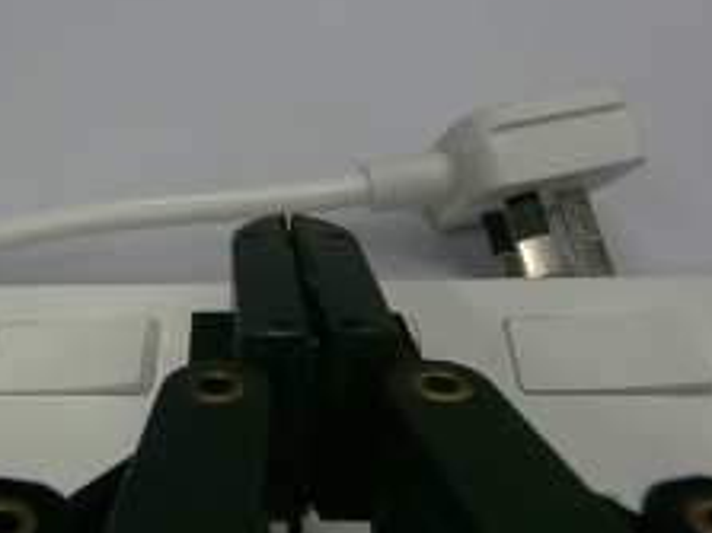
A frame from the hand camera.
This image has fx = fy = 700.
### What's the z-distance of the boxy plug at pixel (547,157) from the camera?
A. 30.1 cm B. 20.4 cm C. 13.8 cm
C. 13.8 cm

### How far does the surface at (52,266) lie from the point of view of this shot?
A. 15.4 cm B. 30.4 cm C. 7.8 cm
A. 15.4 cm

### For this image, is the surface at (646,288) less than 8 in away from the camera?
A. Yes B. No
A. Yes

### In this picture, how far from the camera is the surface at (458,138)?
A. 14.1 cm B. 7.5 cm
A. 14.1 cm

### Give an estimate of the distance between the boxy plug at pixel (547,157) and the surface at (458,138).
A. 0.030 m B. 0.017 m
B. 0.017 m

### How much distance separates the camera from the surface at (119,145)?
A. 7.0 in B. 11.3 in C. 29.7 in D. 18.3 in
A. 7.0 in

